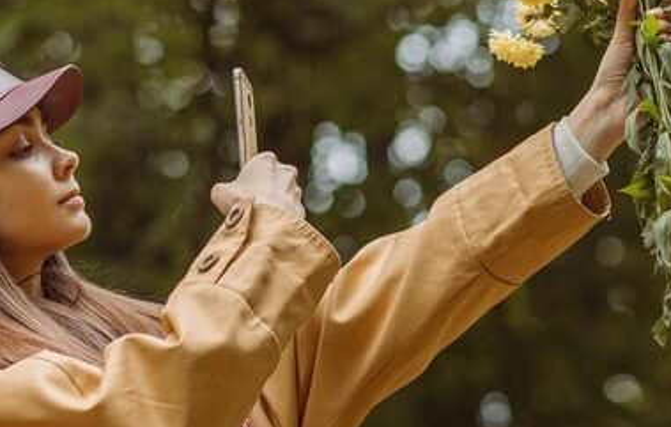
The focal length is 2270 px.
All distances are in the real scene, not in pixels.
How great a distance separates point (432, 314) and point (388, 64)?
446 cm

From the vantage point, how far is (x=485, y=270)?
3033 mm

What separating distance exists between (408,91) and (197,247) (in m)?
0.88

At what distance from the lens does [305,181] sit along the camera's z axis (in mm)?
7582

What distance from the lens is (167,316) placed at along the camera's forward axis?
2753 mm

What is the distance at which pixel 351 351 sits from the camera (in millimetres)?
3120

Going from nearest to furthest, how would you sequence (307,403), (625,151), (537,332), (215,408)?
1. (215,408)
2. (307,403)
3. (625,151)
4. (537,332)

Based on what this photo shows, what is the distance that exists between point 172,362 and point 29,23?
4.63 meters

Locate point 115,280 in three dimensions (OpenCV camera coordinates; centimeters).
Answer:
(-68, 21, 706)

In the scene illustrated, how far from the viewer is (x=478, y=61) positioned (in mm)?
7522

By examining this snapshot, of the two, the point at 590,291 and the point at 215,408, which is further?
the point at 590,291

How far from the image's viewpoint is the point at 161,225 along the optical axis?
24.4ft

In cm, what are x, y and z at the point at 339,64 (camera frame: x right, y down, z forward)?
(1, -49, 752)

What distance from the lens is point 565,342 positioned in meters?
7.94

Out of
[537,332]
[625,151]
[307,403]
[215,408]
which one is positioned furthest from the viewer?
[537,332]

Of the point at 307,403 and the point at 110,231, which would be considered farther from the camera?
the point at 110,231

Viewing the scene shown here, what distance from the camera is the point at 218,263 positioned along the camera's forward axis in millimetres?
2771

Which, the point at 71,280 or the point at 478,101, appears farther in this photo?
the point at 478,101

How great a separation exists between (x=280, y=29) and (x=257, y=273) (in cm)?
487

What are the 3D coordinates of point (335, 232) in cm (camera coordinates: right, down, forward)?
(0, 6, 742)

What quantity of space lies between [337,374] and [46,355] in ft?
1.57

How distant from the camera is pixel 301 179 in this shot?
7.53 meters

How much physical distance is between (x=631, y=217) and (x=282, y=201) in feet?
15.9
